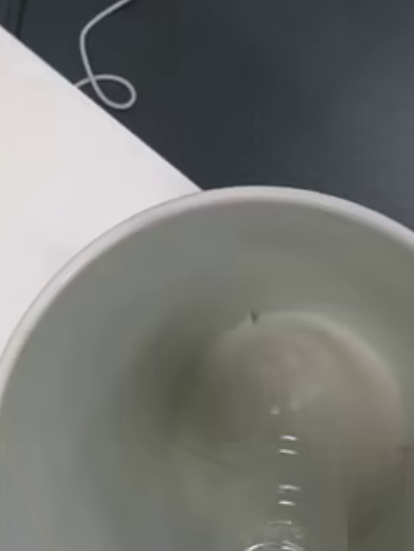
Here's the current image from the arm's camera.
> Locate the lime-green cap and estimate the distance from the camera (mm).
no lime-green cap visible
> I want to know how far the gray bin near (69, 499) is from the camera. Use mm. Roughly is fine.
324 millimetres
